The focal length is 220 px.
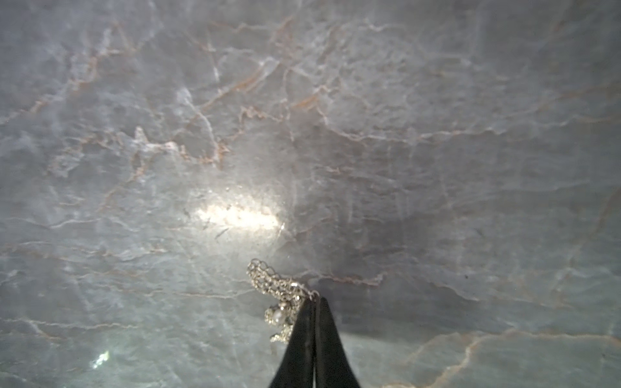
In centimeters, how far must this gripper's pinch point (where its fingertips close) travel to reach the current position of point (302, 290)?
1.0

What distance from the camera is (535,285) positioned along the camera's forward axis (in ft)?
0.277

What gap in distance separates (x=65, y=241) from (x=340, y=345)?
0.137 m

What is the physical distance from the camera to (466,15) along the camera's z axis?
0.213 ft

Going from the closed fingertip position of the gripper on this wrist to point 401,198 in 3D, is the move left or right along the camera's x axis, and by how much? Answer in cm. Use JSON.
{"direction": "right", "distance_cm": 3.3}

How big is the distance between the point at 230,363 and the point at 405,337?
0.091m

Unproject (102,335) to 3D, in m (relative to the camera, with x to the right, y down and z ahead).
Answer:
(-0.117, 0.077, 0.122)

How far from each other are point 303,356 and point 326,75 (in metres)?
0.083

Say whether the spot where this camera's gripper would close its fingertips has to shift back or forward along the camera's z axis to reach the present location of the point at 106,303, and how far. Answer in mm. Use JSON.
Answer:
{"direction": "forward", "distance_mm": 20}

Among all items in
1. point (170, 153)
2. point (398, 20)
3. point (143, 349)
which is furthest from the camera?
point (143, 349)

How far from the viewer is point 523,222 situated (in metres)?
0.079

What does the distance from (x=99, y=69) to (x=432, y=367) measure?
18.3 cm

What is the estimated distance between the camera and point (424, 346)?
0.322 feet

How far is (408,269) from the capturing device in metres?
0.089

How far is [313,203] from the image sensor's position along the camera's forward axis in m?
0.086

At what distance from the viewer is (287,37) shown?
0.237 ft

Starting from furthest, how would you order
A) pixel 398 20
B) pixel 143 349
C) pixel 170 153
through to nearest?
1. pixel 143 349
2. pixel 170 153
3. pixel 398 20

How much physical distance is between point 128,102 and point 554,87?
148 millimetres

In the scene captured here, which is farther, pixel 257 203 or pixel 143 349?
pixel 143 349

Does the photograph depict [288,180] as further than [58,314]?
No

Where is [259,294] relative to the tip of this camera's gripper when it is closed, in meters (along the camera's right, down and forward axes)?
(-0.025, -0.004, 0.006)

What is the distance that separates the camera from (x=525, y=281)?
85 mm

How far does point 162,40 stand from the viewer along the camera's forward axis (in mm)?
77

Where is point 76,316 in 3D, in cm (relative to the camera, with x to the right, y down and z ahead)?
(-13.1, 6.6, 12.0)

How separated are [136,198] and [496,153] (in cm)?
14.3

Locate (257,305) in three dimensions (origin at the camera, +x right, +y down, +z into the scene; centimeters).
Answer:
(-2.6, 5.2, 10.3)

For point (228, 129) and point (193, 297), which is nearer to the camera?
point (228, 129)
